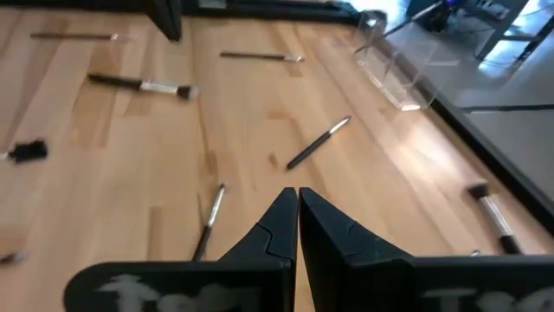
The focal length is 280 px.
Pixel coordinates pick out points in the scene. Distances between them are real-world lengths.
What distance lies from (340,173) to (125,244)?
0.219 m

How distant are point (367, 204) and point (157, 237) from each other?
0.667ft

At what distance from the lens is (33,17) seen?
0.440 meters

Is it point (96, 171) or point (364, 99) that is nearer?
point (96, 171)

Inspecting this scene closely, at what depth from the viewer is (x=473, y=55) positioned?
8.944ft

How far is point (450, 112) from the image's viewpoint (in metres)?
0.406

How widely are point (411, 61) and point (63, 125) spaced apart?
45.5cm

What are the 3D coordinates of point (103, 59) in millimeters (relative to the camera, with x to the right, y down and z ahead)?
(-242, -132, 393)

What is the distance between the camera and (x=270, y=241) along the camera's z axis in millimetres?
65

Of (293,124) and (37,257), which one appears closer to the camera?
(37,257)

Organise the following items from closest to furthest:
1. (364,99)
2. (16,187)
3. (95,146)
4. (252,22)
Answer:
(16,187) → (95,146) → (364,99) → (252,22)

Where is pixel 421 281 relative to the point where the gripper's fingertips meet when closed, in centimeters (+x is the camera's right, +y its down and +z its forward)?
(0.8, -0.2, -7.4)

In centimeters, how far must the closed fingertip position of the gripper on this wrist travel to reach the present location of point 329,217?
3.1

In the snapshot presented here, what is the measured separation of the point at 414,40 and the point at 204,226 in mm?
393

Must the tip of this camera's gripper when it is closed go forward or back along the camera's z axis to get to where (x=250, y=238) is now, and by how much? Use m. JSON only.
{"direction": "back", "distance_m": 0.042}

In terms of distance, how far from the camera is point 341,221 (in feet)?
0.251

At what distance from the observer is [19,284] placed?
197 mm

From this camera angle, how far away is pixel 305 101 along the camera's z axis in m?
0.397

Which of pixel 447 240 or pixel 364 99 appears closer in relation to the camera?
pixel 447 240

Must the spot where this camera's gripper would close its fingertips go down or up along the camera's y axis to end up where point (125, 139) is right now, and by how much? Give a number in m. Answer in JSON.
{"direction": "up", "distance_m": 0.033}

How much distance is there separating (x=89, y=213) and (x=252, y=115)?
0.665ft

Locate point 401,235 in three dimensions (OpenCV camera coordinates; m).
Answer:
(0.122, 0.079, 0.272)

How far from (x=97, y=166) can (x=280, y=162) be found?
0.600 ft

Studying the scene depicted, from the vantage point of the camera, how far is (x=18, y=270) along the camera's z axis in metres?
0.203

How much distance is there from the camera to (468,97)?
214.6cm

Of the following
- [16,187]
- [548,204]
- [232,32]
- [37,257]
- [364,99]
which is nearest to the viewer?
[37,257]

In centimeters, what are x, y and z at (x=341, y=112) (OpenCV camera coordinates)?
(9.2, -5.8, 39.3)
